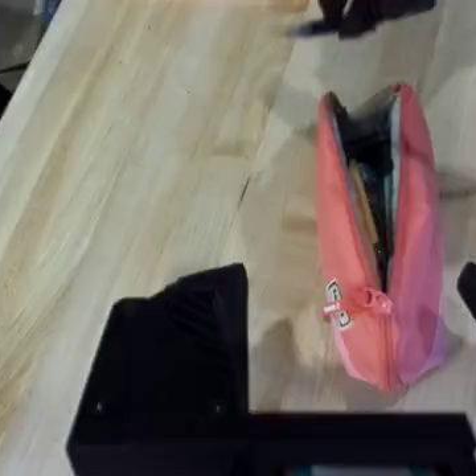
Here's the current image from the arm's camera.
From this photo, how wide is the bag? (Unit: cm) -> 8.6
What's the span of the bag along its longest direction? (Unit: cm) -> 24.1
